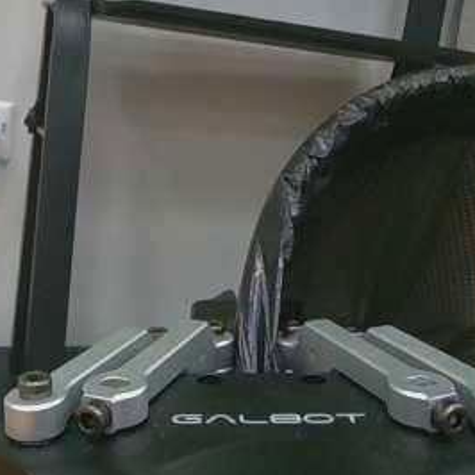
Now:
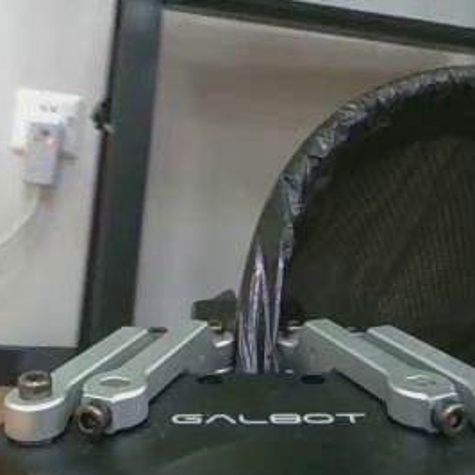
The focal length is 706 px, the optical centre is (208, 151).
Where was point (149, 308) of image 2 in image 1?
[84, 308]
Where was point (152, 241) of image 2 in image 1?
[85, 242]
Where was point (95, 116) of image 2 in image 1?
[28, 122]
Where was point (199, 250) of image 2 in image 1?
[130, 250]
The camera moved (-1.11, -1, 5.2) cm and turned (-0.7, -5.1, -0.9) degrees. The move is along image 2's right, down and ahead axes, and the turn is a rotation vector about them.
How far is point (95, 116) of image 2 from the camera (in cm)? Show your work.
Match in image 1: (28, 122)
Lens distortion: small
Without the rotation = (28, 122) rotated by (0.7, 5.1, 0.9) degrees = (94, 112)
Disparity in y = 112 − 116 = -4 px, too small to triangulate
Depth ≈ 82.5 cm
